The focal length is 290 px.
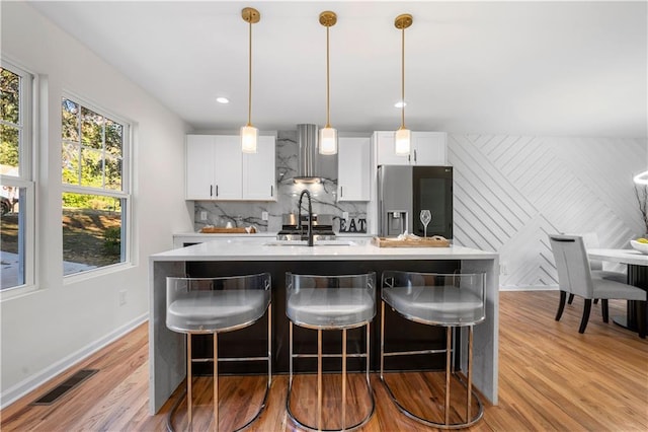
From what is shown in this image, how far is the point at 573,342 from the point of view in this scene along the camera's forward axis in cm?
249

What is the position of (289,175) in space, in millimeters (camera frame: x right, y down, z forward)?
(-520, -595, 4254)

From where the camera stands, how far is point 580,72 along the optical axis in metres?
2.49

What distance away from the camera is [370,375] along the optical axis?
194 centimetres

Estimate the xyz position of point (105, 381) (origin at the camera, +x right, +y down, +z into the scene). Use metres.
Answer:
(-1.43, 1.08, 1.87)

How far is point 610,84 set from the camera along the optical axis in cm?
271

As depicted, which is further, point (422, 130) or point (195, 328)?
point (422, 130)

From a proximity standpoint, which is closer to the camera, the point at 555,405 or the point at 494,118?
the point at 555,405

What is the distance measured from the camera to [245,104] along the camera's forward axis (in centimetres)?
325

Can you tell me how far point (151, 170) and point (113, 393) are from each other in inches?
84.5

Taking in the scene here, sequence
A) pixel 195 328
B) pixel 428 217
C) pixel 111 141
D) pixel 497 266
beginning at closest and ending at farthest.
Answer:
pixel 195 328 < pixel 497 266 < pixel 428 217 < pixel 111 141

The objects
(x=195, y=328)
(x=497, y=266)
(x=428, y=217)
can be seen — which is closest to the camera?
(x=195, y=328)

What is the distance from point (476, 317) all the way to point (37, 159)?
2842mm

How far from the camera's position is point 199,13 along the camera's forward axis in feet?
5.91

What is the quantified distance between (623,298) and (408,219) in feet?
6.74

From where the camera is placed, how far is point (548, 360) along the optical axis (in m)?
2.17

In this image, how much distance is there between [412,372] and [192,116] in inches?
145

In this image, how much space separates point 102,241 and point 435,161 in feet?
12.4

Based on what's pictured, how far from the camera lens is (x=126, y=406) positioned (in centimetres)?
163

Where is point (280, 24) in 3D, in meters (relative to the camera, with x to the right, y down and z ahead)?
(-0.29, -1.27, 1.89)

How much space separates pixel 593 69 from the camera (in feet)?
8.01

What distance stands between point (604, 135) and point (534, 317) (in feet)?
10.6

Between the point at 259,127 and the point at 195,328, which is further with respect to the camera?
the point at 259,127
